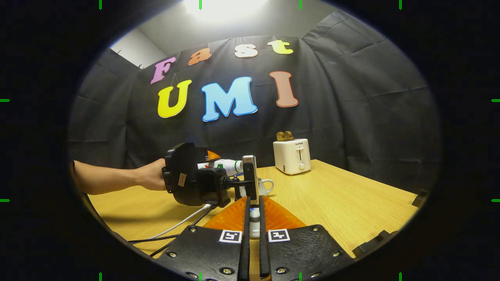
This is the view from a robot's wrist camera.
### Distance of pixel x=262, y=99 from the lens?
73.7 centimetres.

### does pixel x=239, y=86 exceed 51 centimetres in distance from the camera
yes

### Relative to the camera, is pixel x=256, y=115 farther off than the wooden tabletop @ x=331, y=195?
yes

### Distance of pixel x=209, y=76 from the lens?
Looks like 76.6 centimetres.

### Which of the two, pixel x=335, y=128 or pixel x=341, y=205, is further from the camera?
Looks like pixel x=335, y=128.

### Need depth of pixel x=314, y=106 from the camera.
It's roughly 69.6 centimetres from the lens.

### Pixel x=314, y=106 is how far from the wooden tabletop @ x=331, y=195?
I'd say 65.2 centimetres.

